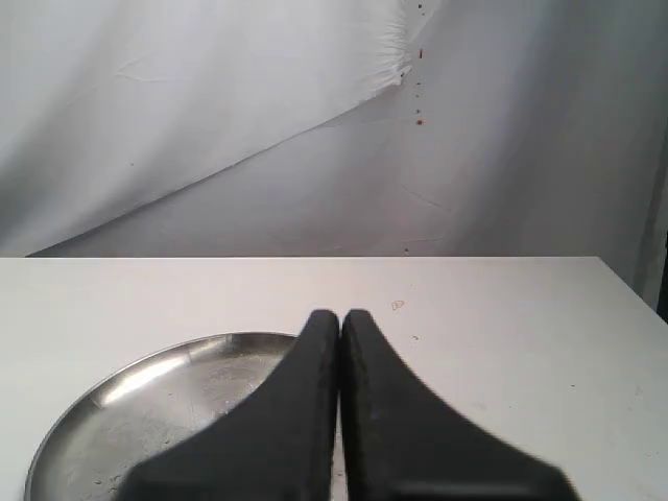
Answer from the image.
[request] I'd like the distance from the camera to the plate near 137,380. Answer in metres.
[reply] I'd say 0.456 m.
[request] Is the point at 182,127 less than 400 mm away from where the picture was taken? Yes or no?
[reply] no
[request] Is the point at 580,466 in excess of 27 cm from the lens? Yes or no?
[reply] yes
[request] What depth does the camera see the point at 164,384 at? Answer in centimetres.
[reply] Close to 45.6 cm.
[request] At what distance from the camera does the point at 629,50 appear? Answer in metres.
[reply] Close to 0.737 m.
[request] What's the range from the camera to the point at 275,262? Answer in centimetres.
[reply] Depth: 69.2 cm.
